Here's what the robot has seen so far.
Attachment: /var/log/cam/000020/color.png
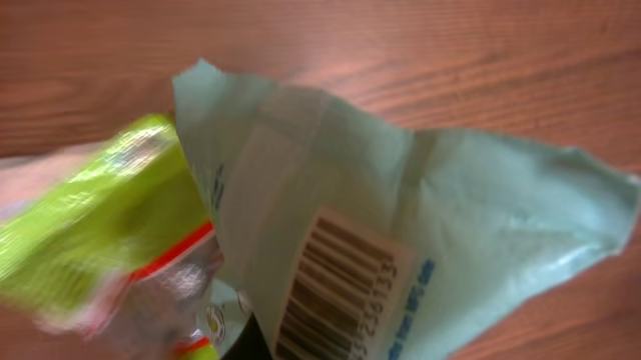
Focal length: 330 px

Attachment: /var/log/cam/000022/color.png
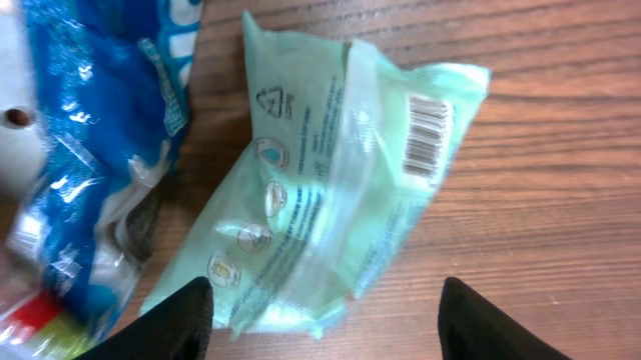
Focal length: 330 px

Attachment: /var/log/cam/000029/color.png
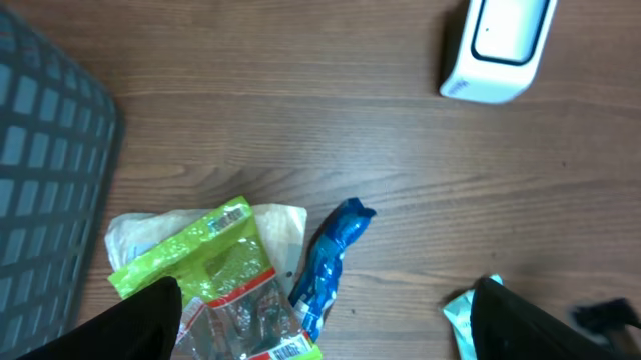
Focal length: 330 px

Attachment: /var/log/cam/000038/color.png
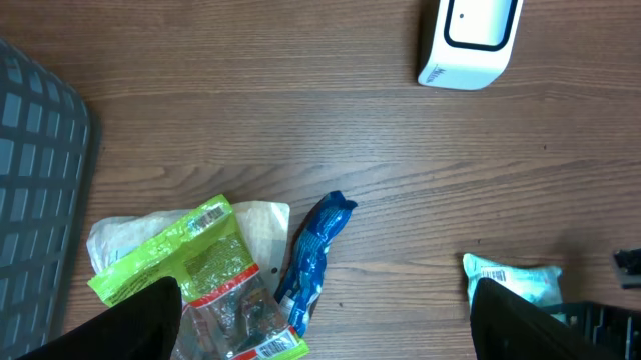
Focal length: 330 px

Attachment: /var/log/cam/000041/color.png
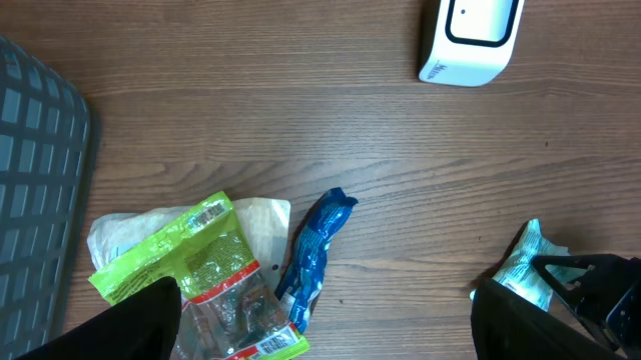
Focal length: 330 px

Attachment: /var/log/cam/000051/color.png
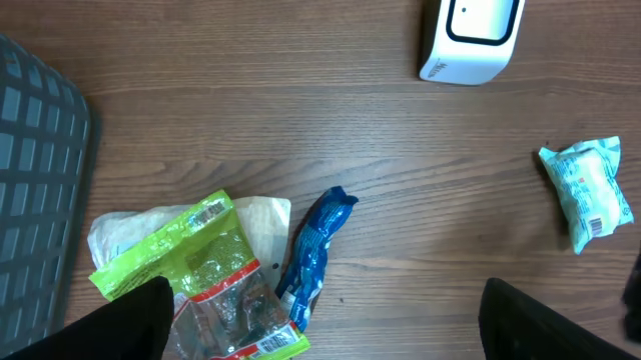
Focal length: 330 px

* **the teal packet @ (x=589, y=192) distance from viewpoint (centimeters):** 37
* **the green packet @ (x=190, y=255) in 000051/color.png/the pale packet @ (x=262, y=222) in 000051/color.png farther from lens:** pale packet
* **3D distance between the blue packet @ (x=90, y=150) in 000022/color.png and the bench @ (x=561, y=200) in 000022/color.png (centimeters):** 19
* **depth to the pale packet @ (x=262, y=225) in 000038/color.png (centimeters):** 37
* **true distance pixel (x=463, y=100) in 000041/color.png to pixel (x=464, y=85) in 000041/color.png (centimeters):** 2
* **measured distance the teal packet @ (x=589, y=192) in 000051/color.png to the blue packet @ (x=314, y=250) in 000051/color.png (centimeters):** 32
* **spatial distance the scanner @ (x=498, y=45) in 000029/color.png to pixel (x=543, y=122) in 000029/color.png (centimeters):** 14
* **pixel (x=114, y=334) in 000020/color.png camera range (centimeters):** 22
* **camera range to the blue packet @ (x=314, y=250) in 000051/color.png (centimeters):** 35
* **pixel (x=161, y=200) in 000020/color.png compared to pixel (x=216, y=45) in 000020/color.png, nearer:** pixel (x=161, y=200) in 000020/color.png
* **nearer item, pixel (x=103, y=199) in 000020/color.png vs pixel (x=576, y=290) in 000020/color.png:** pixel (x=103, y=199) in 000020/color.png
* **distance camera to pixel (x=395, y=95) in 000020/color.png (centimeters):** 29
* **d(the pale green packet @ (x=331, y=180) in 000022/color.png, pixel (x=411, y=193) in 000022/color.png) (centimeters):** 3
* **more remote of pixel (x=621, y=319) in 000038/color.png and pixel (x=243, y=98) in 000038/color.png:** pixel (x=243, y=98) in 000038/color.png
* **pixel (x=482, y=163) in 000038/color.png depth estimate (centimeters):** 41
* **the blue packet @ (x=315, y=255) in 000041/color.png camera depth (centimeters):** 35
